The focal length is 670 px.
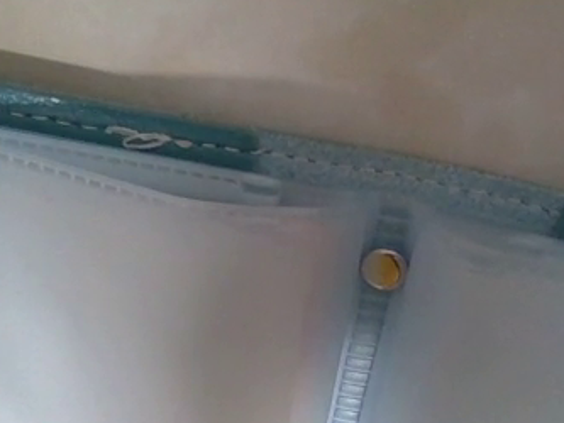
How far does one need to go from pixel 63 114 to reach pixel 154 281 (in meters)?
0.025

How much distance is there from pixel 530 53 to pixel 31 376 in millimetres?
86

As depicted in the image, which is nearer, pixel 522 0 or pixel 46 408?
pixel 522 0

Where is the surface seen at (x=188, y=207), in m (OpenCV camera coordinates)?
(-0.013, 0.000, 0.094)

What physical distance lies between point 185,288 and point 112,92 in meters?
0.028

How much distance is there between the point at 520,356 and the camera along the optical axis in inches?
3.70

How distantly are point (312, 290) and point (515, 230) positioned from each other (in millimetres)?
30

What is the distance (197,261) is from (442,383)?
1.58 inches

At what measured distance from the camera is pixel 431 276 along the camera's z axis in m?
0.093

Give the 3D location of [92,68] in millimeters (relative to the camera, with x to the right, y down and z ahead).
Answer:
(-24, -18, 93)

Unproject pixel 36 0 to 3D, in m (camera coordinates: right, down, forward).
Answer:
(-0.030, -0.026, 0.091)

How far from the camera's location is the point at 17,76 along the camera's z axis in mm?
94

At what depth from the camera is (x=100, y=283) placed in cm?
9.8

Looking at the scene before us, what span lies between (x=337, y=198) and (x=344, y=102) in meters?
0.013

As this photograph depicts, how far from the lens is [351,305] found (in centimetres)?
9.7

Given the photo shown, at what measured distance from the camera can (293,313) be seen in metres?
0.097

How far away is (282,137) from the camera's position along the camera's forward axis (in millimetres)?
92

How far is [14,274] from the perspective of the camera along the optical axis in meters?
0.099

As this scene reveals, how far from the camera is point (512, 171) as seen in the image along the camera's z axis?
9.2 cm
